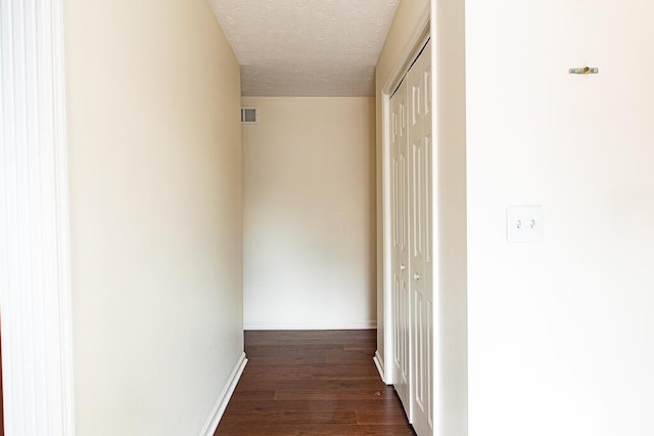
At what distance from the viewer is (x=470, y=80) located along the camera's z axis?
127 centimetres

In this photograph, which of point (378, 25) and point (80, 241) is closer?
point (80, 241)

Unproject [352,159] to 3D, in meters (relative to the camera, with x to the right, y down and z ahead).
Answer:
(0.28, -0.65, 4.16)

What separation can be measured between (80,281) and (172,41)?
3.81 feet

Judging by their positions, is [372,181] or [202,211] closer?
[202,211]

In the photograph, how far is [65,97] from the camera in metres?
0.94

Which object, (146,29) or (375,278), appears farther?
(375,278)

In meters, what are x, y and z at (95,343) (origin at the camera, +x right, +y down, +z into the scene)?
(-0.66, 0.36, 1.08)

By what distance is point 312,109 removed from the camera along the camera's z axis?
4.14 meters

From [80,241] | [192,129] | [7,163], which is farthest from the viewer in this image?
[192,129]

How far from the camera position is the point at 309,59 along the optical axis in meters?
3.10

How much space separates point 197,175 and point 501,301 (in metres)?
1.57

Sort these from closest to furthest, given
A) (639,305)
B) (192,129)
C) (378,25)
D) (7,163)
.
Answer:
(7,163)
(639,305)
(192,129)
(378,25)

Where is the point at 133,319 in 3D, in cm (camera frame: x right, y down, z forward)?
(-67, 35, 131)

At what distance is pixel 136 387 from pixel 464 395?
1.15m

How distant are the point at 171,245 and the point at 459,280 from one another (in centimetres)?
120

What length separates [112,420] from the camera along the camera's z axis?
3.81 ft

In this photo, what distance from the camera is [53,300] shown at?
2.93 feet

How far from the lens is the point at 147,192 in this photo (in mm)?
1431

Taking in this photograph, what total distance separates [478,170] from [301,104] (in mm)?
3151

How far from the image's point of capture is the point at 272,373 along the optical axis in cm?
302

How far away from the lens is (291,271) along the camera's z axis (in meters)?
4.18

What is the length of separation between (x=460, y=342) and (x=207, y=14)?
86.1 inches
